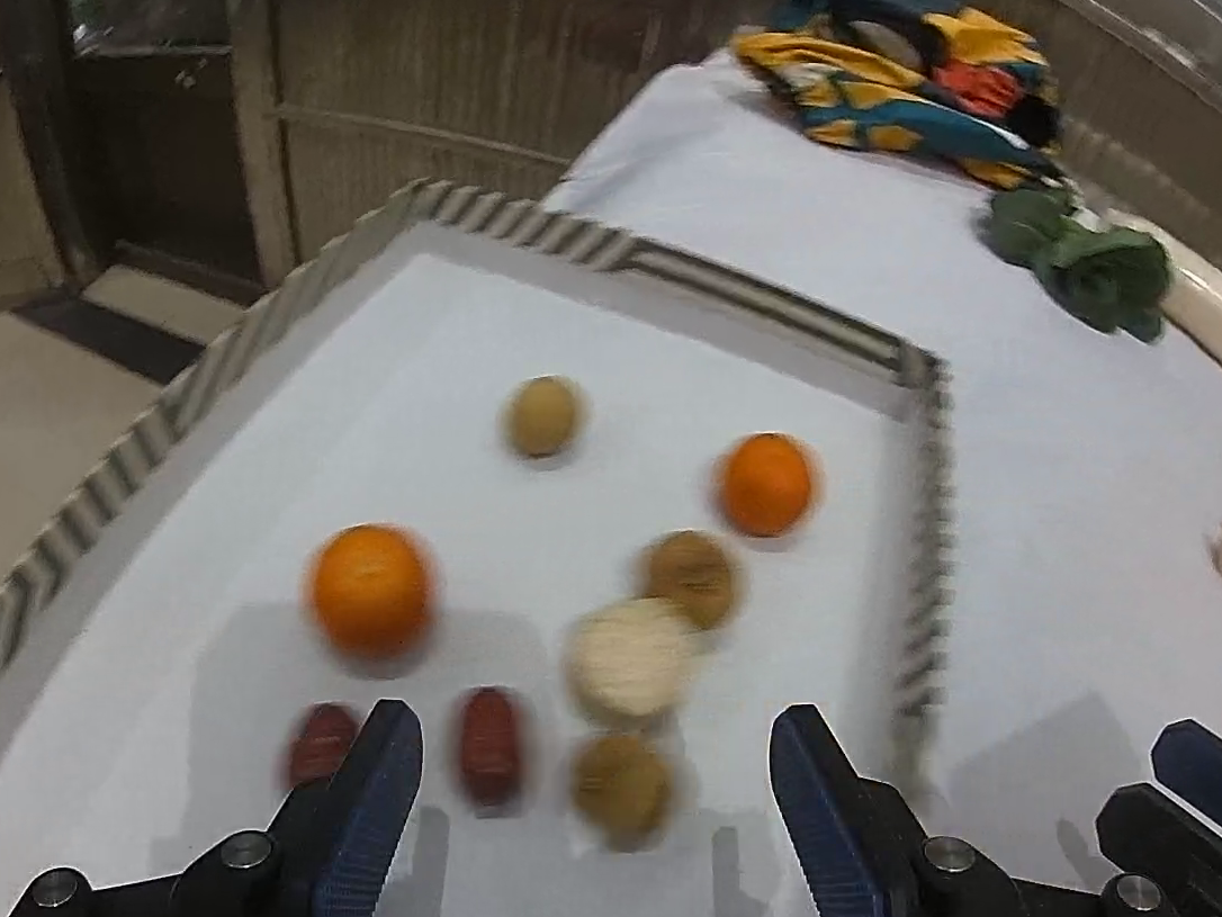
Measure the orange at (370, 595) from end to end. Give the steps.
Physical size: about 3.2 cm
Edges: (370, 524), (370, 655)
Size in pixels = 655 - 524 = 131 px
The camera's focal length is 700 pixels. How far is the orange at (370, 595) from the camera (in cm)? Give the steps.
Distance = focal length * physical size / size in pixels = 700 * 3.2 / 131 = 17.1 cm
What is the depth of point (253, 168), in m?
0.927
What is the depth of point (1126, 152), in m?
0.466
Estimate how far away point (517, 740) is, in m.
0.158
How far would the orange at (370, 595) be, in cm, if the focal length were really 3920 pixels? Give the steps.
Distance = focal length * physical size / size in pixels = 3920 * 3.2 / 131 = 95.8 cm
